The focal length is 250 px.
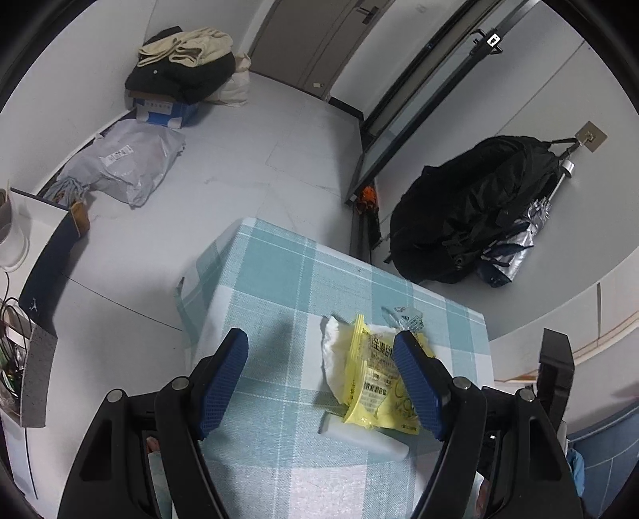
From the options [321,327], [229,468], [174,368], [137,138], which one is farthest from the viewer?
[137,138]

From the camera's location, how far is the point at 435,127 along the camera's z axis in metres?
0.814

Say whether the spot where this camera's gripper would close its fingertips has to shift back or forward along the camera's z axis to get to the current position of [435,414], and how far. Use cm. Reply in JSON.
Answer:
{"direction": "back", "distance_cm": 6.6}

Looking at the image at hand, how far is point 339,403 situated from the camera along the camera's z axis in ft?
0.641

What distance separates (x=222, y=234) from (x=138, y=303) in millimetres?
431

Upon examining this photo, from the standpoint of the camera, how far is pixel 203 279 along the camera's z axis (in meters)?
0.307

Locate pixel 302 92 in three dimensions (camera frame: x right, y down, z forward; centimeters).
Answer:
(-14.5, -164.9, 180.7)

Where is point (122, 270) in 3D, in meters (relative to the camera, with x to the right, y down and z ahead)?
(-0.532, -0.006, 0.512)

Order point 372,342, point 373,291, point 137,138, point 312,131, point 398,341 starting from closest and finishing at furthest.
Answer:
point 398,341, point 372,342, point 373,291, point 137,138, point 312,131

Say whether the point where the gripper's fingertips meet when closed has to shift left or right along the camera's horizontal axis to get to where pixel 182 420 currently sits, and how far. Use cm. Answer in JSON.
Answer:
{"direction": "left", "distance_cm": 4.0}

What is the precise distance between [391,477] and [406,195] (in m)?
0.665

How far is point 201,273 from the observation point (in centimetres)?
31.8

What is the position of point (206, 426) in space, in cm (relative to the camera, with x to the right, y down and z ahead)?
(-3.6, 4.9, 6.1)

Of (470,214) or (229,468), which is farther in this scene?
(470,214)

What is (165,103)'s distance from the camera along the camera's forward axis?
0.728 metres

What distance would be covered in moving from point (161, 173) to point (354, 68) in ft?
6.363

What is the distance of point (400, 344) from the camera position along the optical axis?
10.5 cm

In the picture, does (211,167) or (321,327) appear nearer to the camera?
(321,327)

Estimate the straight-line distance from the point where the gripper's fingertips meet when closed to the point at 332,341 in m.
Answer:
0.099

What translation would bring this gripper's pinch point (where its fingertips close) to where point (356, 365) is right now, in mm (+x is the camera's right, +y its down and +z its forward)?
(31, 42, 59)

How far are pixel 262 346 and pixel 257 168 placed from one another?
94.7 centimetres

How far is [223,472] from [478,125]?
1002 mm

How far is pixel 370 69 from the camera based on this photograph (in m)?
1.586

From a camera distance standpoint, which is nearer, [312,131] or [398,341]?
[398,341]

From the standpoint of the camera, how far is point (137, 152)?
0.540 meters

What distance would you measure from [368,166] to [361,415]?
118.5cm

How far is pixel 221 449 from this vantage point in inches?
5.27
